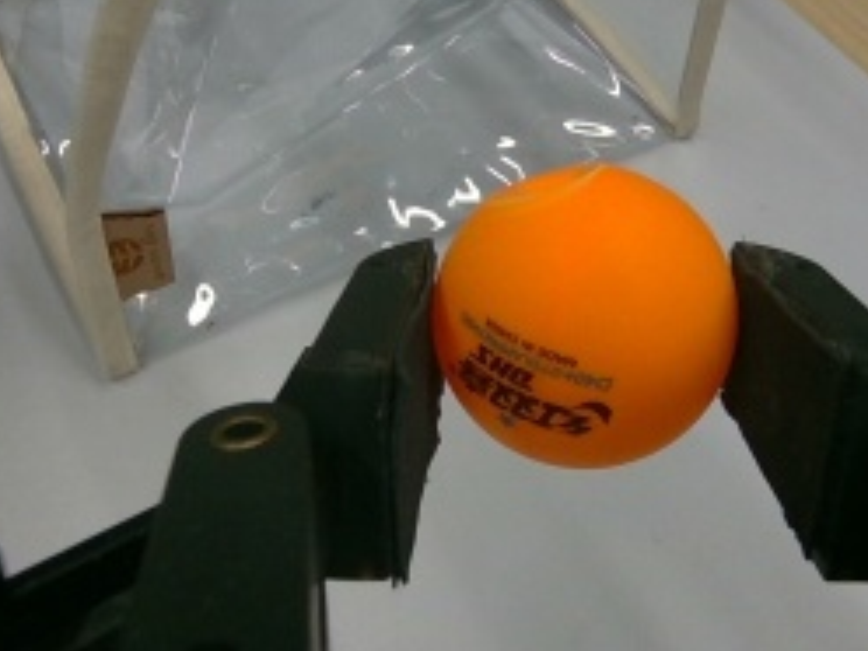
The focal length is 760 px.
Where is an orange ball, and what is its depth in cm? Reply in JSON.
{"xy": [586, 316], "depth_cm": 7.3}
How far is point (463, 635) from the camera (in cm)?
21.7
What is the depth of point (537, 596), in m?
0.23
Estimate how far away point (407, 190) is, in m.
0.30
